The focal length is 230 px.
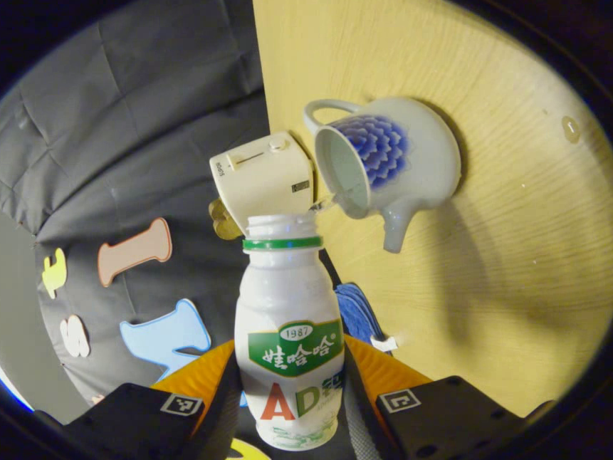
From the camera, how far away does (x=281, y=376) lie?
8.9 cm

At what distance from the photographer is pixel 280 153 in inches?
14.10

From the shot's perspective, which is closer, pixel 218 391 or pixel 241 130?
pixel 218 391

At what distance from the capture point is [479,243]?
0.418 ft

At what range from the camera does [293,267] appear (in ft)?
0.335

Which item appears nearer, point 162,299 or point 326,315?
point 326,315

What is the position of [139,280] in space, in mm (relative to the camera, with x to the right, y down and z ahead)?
(-476, 160, 512)

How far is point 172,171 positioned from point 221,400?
0.704 m

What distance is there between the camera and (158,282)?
51.1 centimetres

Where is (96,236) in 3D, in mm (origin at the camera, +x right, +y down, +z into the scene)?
(-756, 15, 563)

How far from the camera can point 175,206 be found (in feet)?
1.960

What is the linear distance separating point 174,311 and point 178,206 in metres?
0.346

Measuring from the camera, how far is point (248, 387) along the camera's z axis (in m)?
0.095

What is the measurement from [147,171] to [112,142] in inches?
7.00

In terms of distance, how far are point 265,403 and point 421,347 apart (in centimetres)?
25.2

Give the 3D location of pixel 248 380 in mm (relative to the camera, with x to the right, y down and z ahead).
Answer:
(-29, 93, 95)

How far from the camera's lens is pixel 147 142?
19.92 inches

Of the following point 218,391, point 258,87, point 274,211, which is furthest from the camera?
point 258,87

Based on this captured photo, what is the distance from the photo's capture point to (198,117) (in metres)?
0.495

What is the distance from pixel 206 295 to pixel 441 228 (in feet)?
1.742

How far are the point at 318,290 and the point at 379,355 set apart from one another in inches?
2.45

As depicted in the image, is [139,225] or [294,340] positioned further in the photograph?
[139,225]

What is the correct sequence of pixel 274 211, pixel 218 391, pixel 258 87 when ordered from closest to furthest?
pixel 218 391, pixel 274 211, pixel 258 87
